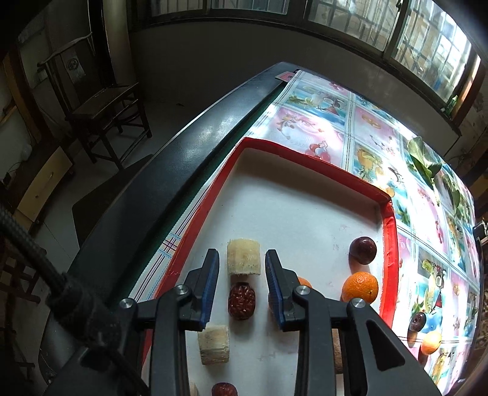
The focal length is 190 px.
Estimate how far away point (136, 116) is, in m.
1.298
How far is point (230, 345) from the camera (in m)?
0.120
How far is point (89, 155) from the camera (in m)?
1.035
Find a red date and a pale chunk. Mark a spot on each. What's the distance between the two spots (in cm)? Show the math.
Red date: pixel (241, 296), depth ≈ 12.6 cm
Pale chunk: pixel (243, 252), depth ≈ 13.7 cm
Difference across the image ≈ 3.2 cm
Depth difference = 13.7 - 12.6 = 1.1 cm
Distance = √(difference across the image² + depth difference²) = √(3.2² + 1.1²) = 3.4 cm
